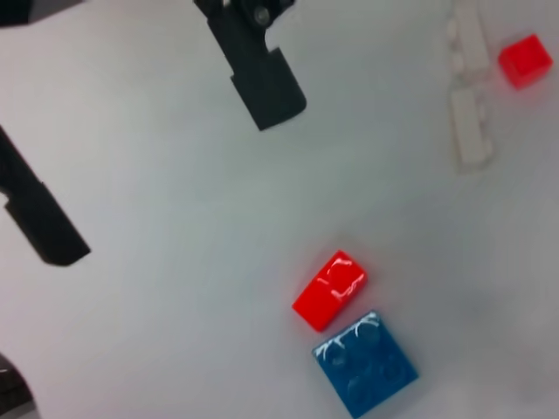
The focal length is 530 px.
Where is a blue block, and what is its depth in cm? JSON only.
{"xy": [366, 366], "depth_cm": 21.0}
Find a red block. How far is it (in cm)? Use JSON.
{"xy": [330, 289], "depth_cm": 21.3}
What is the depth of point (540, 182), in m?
0.224
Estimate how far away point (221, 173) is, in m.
0.245
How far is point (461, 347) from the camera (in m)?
0.214
